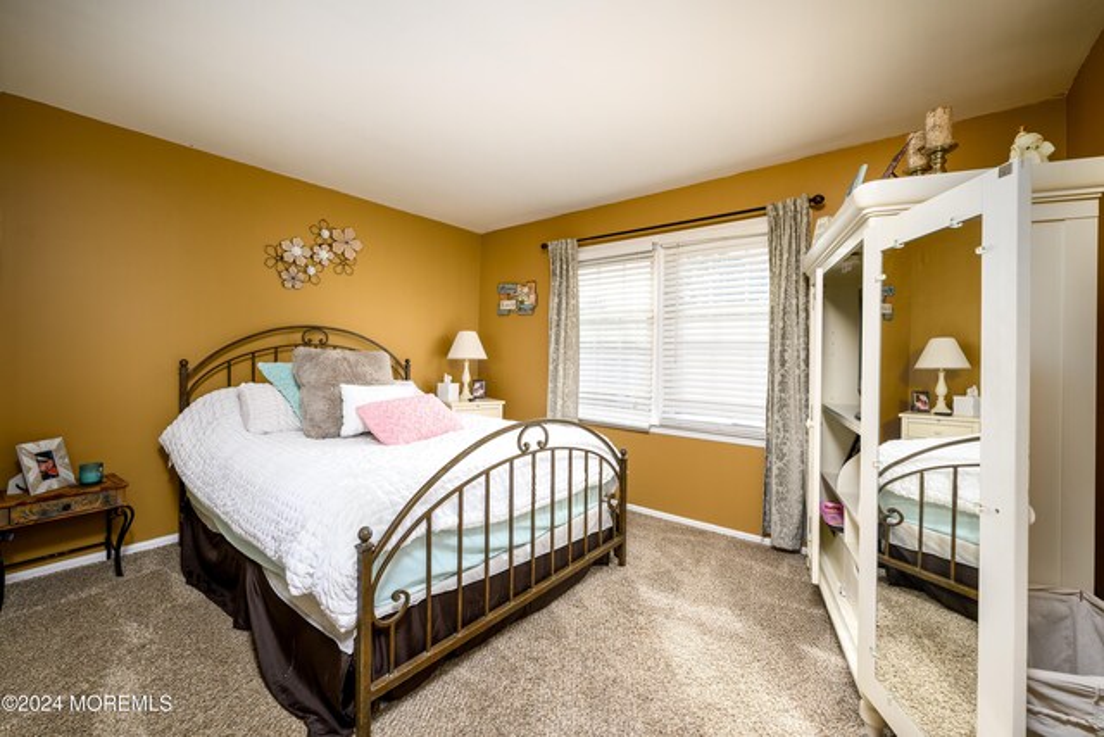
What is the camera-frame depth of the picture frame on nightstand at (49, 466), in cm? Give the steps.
Edges: (38, 440), (51, 490)
True size across the line of sight ≈ 26.5 cm
Size in pixels = √((51 - 38)² + (490 - 440)²) = 52 px
Focal length ≈ 440 px
Depth = focal length · true size / size in pixels = 440 · 26.5 / 52 = 224.2 cm
